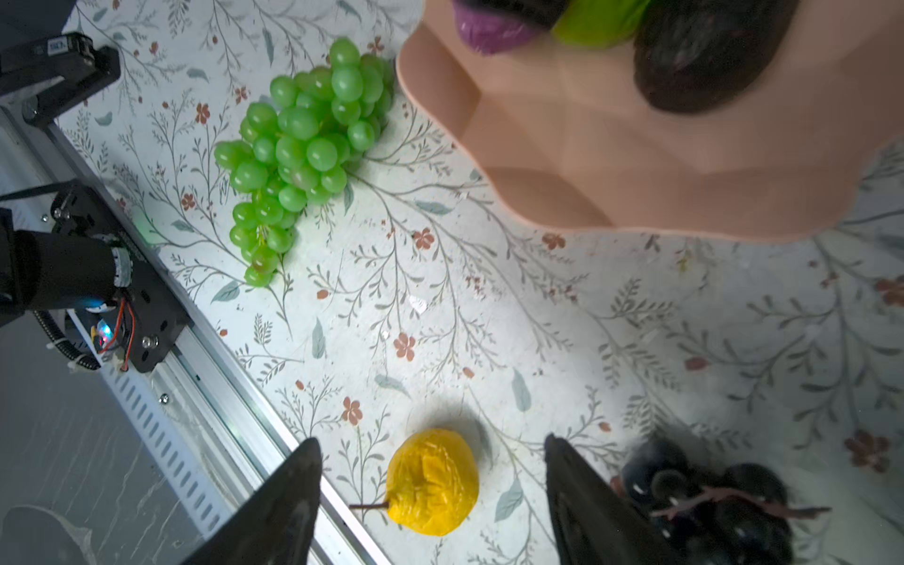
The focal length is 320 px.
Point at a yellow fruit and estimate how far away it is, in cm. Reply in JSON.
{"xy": [431, 479], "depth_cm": 17.3}
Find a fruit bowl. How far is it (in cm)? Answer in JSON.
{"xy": [585, 159], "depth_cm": 18.2}
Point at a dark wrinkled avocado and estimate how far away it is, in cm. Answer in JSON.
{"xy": [704, 44], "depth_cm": 13.3}
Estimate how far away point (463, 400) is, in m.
0.22
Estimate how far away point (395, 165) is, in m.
0.24
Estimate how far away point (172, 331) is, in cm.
28.5
